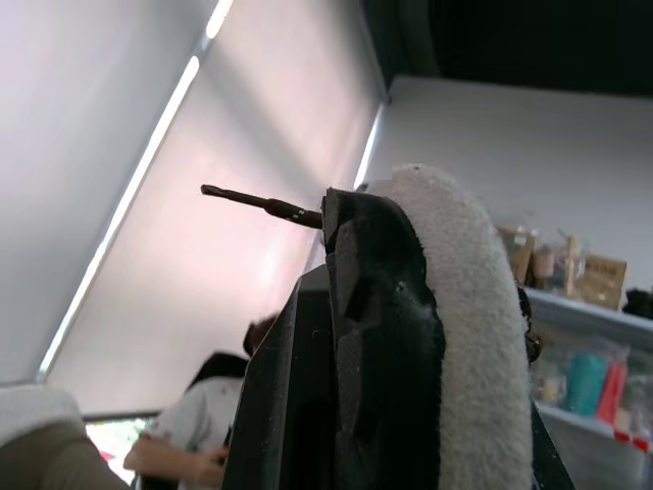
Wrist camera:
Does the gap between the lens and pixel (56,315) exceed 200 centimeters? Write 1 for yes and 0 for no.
0

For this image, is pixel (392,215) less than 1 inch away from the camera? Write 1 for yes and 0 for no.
0

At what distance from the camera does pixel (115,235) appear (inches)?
~40.5 inches

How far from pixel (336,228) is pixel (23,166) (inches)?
~38.5 inches

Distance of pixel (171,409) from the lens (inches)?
~42.7 inches

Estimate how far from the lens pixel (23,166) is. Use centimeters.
~80.9 centimeters

